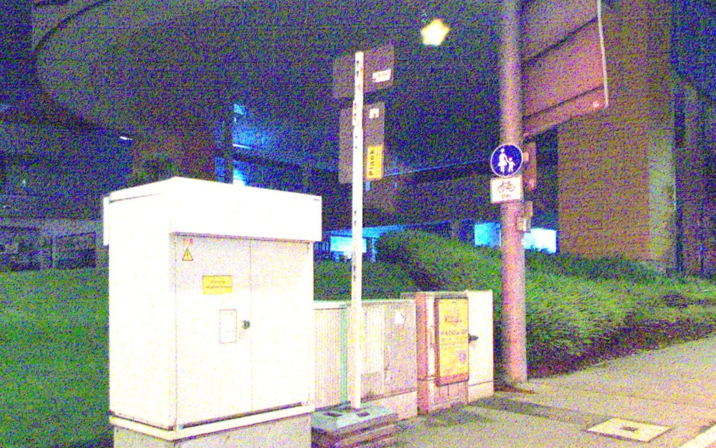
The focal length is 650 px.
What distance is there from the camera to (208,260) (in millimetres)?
3975

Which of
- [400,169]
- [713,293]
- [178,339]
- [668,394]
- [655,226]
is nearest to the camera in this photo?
[178,339]

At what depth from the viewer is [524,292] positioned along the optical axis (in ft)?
33.3

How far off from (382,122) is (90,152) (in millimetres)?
50584

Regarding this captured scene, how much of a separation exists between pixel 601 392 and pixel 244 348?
5.36m

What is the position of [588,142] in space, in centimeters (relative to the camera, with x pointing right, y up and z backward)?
(880, 301, -2763)

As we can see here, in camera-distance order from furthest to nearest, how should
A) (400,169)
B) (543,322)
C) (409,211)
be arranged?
1. (400,169)
2. (409,211)
3. (543,322)

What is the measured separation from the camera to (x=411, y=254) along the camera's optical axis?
53.1 feet

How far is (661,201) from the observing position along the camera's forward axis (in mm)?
26769

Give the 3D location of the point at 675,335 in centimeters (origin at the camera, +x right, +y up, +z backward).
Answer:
(659, -231, -1502)

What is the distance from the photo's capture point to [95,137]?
2012 inches

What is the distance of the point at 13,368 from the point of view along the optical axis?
5.69 meters

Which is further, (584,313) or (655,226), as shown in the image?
(655,226)

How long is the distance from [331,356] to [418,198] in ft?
144

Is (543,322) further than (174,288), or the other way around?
(543,322)

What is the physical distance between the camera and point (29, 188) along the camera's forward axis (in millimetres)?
56863

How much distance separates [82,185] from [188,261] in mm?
50751

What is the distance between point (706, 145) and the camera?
38552 millimetres

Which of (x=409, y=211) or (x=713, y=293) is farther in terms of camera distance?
(x=409, y=211)

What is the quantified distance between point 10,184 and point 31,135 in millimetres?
11185

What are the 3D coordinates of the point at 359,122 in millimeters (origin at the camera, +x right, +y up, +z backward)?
(-12, 786, -5426)

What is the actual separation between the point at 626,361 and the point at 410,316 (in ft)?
19.4

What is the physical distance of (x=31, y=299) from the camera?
9429 millimetres
